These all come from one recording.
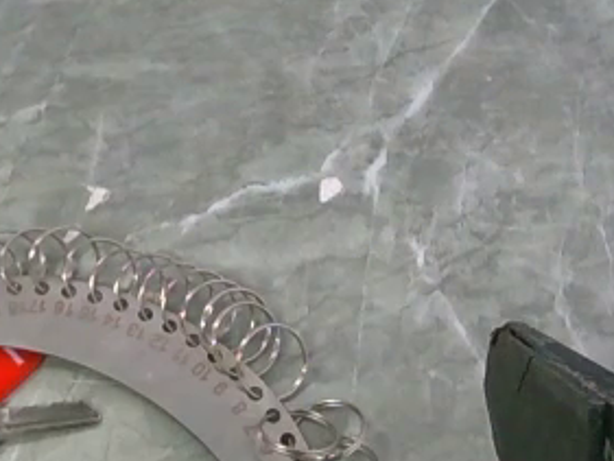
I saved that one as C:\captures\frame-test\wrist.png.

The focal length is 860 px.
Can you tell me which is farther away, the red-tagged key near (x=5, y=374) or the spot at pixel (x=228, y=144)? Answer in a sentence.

Seen from the camera, of the red-tagged key near (x=5, y=374) and the spot at pixel (x=228, y=144) the further one is the spot at pixel (x=228, y=144).

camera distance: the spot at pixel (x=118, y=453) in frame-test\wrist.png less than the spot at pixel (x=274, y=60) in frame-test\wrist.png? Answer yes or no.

Yes.

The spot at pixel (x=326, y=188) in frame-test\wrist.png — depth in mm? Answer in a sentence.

The camera sees the spot at pixel (x=326, y=188) in frame-test\wrist.png at a depth of 292 mm.

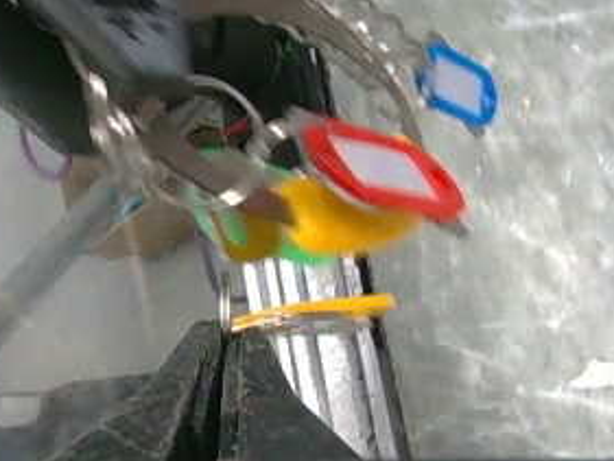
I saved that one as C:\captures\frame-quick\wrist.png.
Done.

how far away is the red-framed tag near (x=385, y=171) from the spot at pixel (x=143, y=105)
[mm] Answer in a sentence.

Measured point to point, the spot at pixel (x=143, y=105) and the red-framed tag near (x=385, y=171) are 54 mm apart.

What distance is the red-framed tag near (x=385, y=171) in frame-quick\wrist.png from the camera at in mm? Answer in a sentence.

Measured from the camera, the red-framed tag near (x=385, y=171) in frame-quick\wrist.png is 177 mm away.

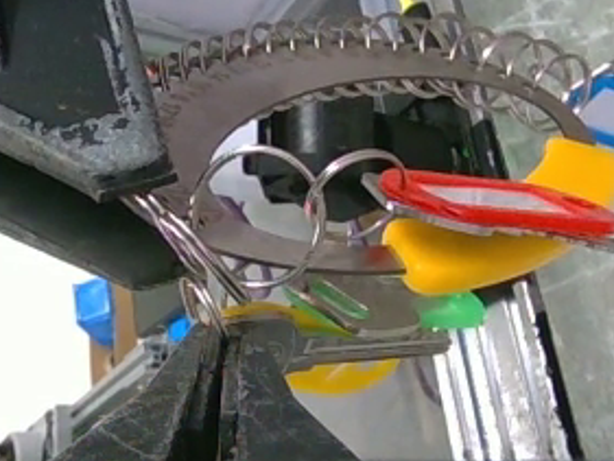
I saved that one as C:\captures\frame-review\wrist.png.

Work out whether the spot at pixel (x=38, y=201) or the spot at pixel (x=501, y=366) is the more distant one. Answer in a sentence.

Of the two, the spot at pixel (x=38, y=201) and the spot at pixel (x=501, y=366), the farther is the spot at pixel (x=501, y=366).

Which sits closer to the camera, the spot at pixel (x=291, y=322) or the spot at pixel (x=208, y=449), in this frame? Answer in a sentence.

Weighing the spot at pixel (x=291, y=322) against the spot at pixel (x=208, y=449) for camera distance, the nearer is the spot at pixel (x=208, y=449).

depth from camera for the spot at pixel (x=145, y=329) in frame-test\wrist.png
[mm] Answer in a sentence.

From where the picture was taken, the spot at pixel (x=145, y=329) in frame-test\wrist.png is about 255 mm away.

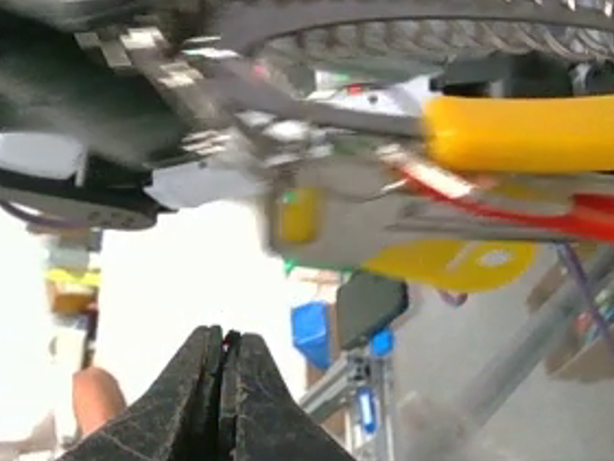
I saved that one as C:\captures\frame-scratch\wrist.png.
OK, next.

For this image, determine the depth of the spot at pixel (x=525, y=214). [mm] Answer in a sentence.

The scene depth at the spot at pixel (x=525, y=214) is 127 mm.

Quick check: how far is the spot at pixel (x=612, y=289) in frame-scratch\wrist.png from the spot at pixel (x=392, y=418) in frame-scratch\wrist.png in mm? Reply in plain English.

Straight-line distance, the spot at pixel (x=612, y=289) in frame-scratch\wrist.png to the spot at pixel (x=392, y=418) in frame-scratch\wrist.png: 366 mm.

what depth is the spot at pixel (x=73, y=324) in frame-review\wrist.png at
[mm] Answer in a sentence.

In camera coordinates, the spot at pixel (x=73, y=324) in frame-review\wrist.png has a depth of 2840 mm.

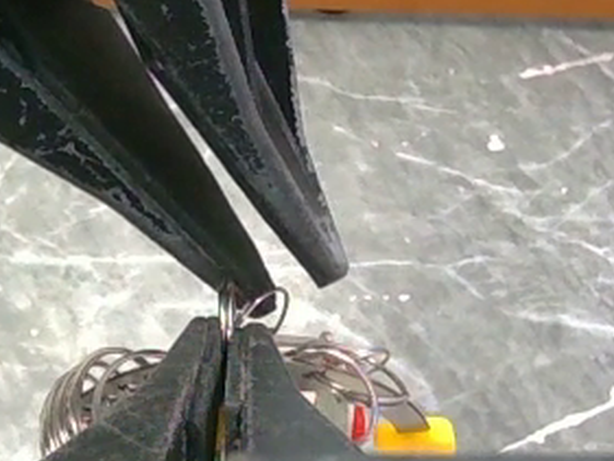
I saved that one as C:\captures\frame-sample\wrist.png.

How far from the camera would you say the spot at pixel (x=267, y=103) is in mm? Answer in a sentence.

From the viewpoint of this photo, the spot at pixel (x=267, y=103) is 160 mm away.

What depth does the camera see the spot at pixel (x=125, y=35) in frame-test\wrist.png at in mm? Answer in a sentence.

The camera's distance to the spot at pixel (x=125, y=35) in frame-test\wrist.png comes out to 321 mm.

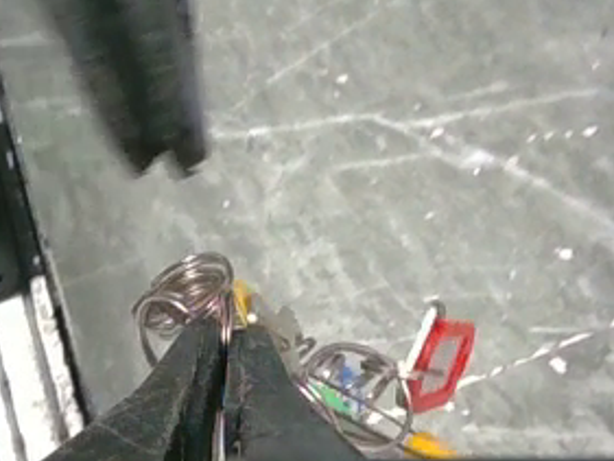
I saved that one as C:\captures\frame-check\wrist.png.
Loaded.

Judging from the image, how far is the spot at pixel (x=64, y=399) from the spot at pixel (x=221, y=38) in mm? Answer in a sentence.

The estimated distance from the spot at pixel (x=221, y=38) to the spot at pixel (x=64, y=399) is 245 mm.

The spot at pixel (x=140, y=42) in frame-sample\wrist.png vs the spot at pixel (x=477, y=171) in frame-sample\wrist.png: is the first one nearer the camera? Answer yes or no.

Yes.

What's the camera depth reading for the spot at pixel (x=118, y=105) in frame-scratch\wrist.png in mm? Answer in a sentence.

Looking through the camera, the spot at pixel (x=118, y=105) in frame-scratch\wrist.png is about 151 mm away.

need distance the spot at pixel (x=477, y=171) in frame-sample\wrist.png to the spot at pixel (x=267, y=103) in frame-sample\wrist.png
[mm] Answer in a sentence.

The segment joining the spot at pixel (x=477, y=171) in frame-sample\wrist.png and the spot at pixel (x=267, y=103) in frame-sample\wrist.png has a length of 420 mm.

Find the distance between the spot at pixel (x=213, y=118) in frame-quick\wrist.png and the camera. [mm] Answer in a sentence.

Seen from the camera, the spot at pixel (x=213, y=118) in frame-quick\wrist.png lies at a depth of 156 mm.

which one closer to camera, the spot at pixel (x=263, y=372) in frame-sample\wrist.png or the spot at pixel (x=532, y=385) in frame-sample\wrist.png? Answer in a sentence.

Between the spot at pixel (x=532, y=385) in frame-sample\wrist.png and the spot at pixel (x=263, y=372) in frame-sample\wrist.png, the nearer to the camera turns out to be the spot at pixel (x=263, y=372) in frame-sample\wrist.png.

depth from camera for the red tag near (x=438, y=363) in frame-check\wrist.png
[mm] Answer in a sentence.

The camera is separated from the red tag near (x=438, y=363) in frame-check\wrist.png by 468 mm.

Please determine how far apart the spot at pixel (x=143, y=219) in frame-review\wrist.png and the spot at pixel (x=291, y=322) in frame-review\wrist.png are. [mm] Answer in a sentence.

Going straight from the spot at pixel (x=143, y=219) in frame-review\wrist.png to the spot at pixel (x=291, y=322) in frame-review\wrist.png covers 34 mm.

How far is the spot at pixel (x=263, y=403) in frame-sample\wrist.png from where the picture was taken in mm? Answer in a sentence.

The spot at pixel (x=263, y=403) in frame-sample\wrist.png appears at a camera distance of 103 mm.

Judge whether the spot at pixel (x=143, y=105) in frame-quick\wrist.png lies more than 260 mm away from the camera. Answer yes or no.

No.

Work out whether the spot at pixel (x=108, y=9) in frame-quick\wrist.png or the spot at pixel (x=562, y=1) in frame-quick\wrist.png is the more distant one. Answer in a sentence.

Out of the spot at pixel (x=108, y=9) in frame-quick\wrist.png and the spot at pixel (x=562, y=1) in frame-quick\wrist.png, the one further from the camera is the spot at pixel (x=562, y=1) in frame-quick\wrist.png.

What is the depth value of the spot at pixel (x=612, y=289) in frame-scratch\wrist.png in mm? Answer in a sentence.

The distance between the lens and the spot at pixel (x=612, y=289) in frame-scratch\wrist.png is 602 mm.

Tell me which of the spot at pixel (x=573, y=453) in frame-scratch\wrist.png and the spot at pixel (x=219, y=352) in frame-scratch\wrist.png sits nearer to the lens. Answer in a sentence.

Comparing how far the spot at pixel (x=573, y=453) in frame-scratch\wrist.png and the spot at pixel (x=219, y=352) in frame-scratch\wrist.png are from the camera, the nearer is the spot at pixel (x=219, y=352) in frame-scratch\wrist.png.

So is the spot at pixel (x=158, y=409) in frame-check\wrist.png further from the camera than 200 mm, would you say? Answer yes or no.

No.

